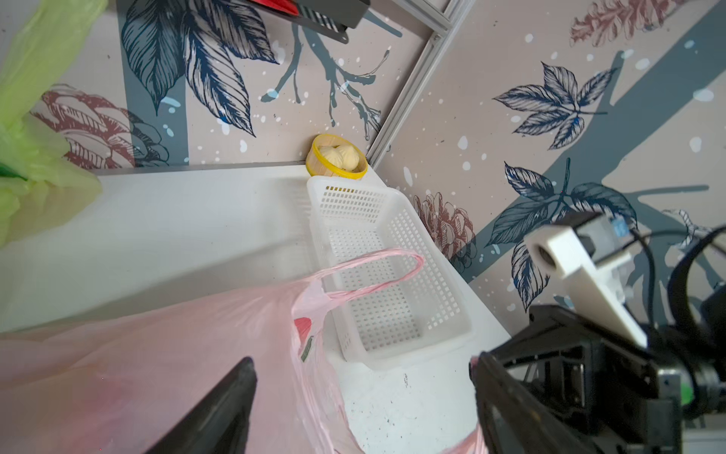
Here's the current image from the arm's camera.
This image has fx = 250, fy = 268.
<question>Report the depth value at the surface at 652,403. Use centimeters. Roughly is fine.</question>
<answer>15</answer>
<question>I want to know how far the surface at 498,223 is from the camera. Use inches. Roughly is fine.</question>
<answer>28</answer>
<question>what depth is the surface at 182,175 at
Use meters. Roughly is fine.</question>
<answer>0.49</answer>
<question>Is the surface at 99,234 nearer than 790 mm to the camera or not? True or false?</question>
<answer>true</answer>
